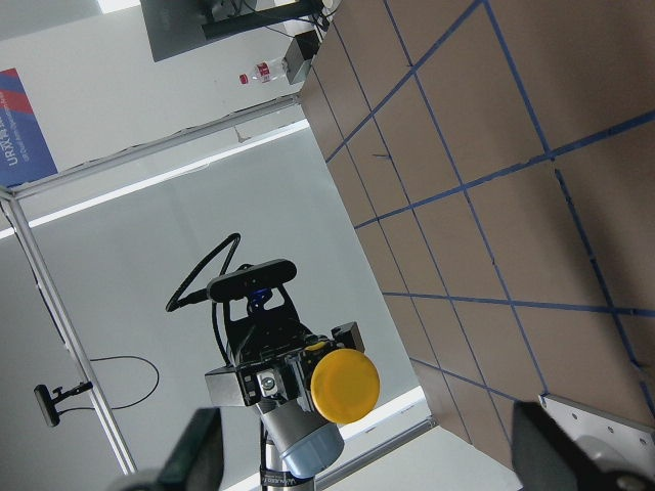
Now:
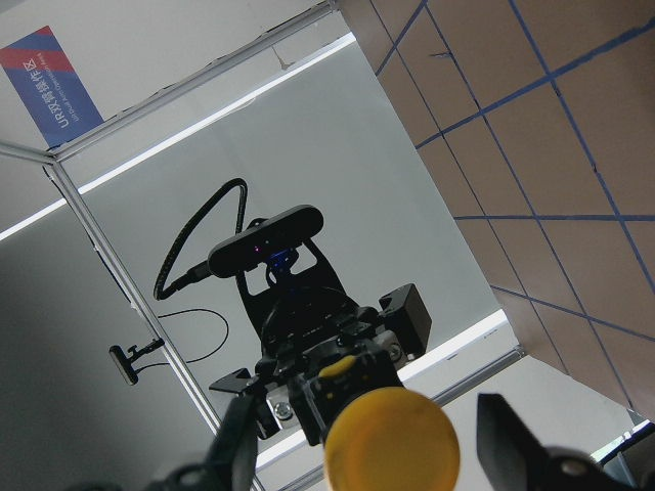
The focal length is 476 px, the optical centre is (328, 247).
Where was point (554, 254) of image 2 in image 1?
[462, 330]
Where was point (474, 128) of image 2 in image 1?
[404, 218]
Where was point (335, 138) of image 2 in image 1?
[280, 210]
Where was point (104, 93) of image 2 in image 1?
[61, 139]
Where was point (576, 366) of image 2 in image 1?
[478, 435]
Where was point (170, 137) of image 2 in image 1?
[120, 189]
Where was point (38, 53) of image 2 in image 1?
[0, 92]
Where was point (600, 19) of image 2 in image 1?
[498, 153]
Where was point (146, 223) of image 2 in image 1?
[82, 269]
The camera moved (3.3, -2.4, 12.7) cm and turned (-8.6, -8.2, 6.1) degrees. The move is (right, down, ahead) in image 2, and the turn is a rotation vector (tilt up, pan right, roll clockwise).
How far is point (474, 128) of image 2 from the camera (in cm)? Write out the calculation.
Same point in image 1: (404, 218)
Lens distortion: small
Without the rotation = (404, 218) rotated by (8.6, 8.2, -6.1) degrees = (471, 131)
Disparity in x = 471 − 474 = -3 px, too small to triangulate
Depth ≈ 98.3 cm
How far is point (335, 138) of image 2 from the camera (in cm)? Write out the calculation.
Same point in image 1: (280, 210)
Lens distortion: small
Without the rotation = (280, 210) rotated by (8.6, 8.2, -6.1) degrees = (340, 139)
Disparity in x = 340 − 335 = 5 px, too small to triangulate
Depth ≈ 235.3 cm
